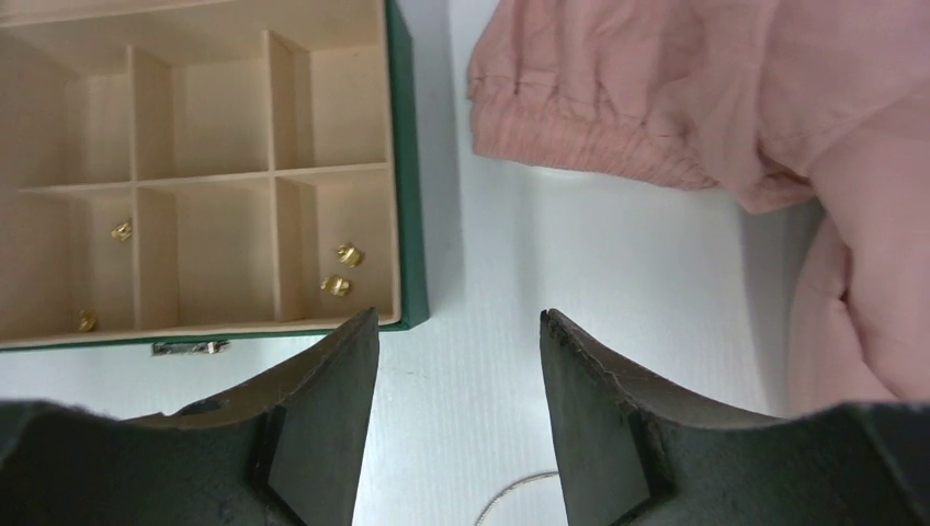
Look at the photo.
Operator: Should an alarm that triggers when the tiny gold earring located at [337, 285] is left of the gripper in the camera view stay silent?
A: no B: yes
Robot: A
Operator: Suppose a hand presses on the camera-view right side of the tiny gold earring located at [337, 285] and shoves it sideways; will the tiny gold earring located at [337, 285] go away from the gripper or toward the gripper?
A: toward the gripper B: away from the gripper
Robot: B
